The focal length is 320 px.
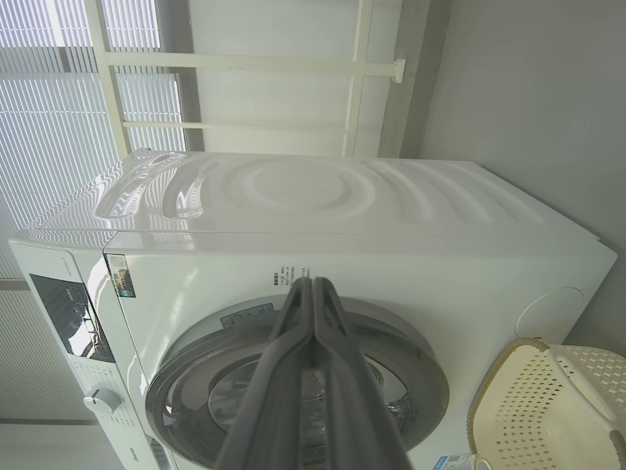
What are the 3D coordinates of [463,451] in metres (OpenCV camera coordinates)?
(0.308, 0.442, 0.619)

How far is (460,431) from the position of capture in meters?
0.58

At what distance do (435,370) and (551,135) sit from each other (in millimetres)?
491

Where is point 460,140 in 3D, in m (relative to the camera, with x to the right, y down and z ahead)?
(0.402, -0.258, 0.910)

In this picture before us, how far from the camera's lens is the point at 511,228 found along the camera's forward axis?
514mm

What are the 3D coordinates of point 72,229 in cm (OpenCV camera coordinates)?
(-32.1, -0.8, 41.0)

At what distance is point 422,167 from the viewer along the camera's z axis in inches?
32.18

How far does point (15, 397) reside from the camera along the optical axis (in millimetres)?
1798

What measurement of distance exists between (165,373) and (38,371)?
204.1 centimetres

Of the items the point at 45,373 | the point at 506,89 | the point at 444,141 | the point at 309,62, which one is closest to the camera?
the point at 506,89

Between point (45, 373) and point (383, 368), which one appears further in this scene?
point (45, 373)

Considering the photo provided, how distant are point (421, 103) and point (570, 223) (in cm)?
68.6

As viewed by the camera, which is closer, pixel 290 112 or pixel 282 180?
pixel 282 180

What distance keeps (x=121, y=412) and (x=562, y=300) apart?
29.12 inches

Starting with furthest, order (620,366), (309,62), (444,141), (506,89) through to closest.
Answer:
1. (309,62)
2. (444,141)
3. (506,89)
4. (620,366)

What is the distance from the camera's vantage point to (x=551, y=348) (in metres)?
0.42

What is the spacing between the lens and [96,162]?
1.33 metres

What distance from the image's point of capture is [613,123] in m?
0.49

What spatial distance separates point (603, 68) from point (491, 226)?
29.6 centimetres

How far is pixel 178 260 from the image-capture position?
385 mm

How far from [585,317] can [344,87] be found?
102.3 cm

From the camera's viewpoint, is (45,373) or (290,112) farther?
(45,373)

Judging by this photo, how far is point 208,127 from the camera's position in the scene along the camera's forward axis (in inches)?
48.42
